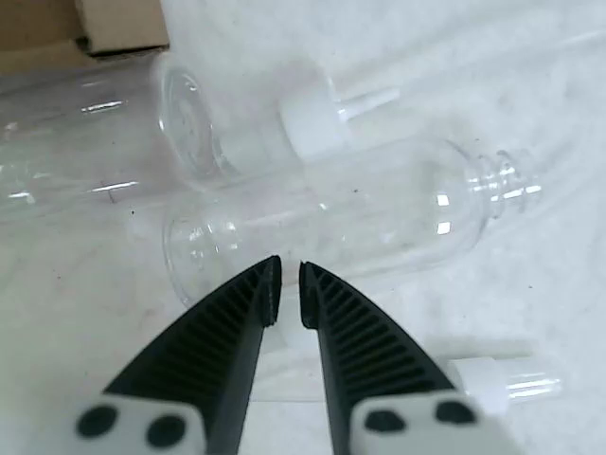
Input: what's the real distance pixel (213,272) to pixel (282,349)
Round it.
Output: I get 2 inches.
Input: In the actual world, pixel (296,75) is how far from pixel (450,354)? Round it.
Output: Somewhere around 5 inches.
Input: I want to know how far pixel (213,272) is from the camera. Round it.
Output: Roughly 7 inches from the viewpoint.
